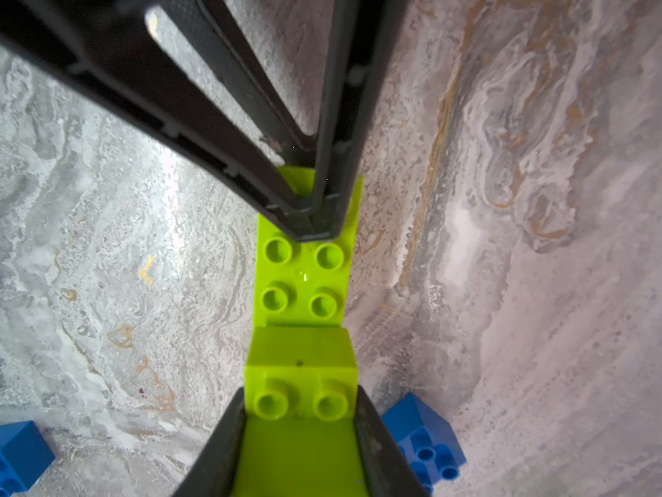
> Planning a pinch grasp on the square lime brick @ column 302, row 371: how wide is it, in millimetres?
32 millimetres
